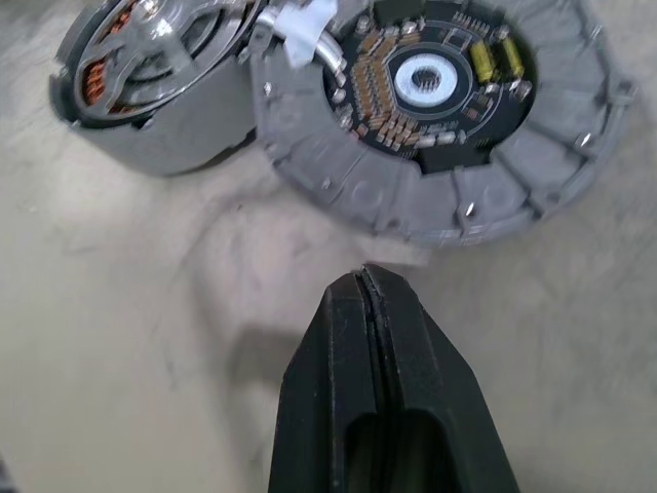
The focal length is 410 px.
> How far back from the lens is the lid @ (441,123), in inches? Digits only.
4.4
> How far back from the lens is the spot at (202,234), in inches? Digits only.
5.3
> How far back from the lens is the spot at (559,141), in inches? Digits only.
3.9
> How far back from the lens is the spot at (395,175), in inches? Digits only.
3.8
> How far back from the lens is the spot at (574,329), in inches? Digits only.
3.7
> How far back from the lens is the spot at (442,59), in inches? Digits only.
4.6
